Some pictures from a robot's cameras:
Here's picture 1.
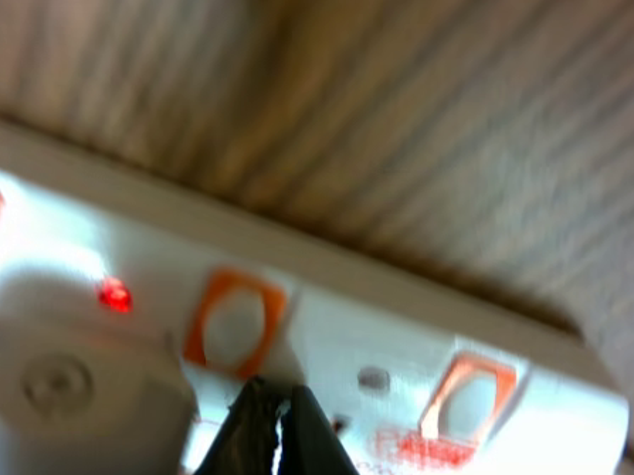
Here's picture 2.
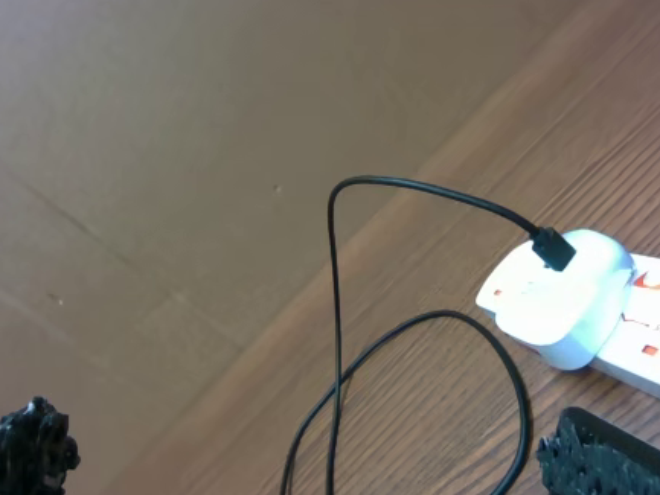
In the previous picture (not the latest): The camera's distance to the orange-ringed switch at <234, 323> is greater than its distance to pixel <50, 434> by 3.0 centimeters.
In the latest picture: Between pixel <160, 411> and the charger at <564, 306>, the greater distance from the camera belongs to pixel <160, 411>.
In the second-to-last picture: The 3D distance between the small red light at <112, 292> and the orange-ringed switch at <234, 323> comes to 2.4 centimeters.
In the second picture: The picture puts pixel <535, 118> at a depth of 50.3 centimeters.
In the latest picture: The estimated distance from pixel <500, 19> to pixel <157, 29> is 40.1 centimeters.
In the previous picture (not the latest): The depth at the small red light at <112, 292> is 8.4 centimeters.
